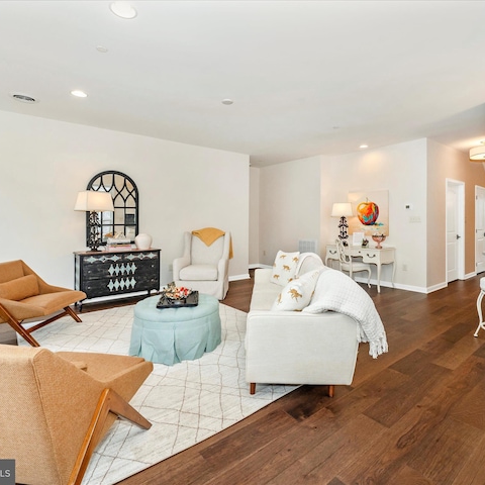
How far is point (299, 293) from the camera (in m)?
2.153
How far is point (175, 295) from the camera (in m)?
2.803
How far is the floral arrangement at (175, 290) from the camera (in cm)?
282.4
